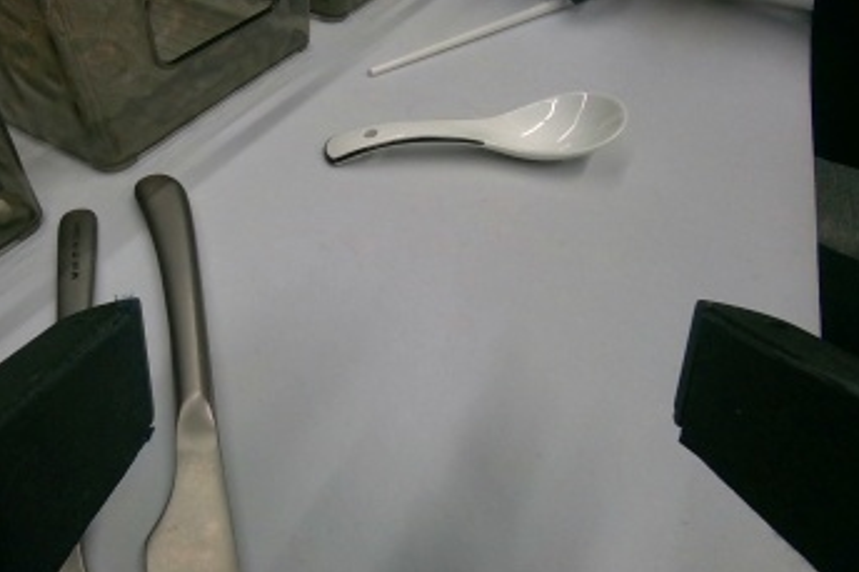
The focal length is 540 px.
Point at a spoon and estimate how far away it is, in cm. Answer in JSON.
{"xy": [558, 128], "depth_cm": 25.0}
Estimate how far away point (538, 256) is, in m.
0.212
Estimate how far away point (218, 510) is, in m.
0.140
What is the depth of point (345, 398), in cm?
16.5
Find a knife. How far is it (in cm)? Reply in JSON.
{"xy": [191, 538], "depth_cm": 13.5}
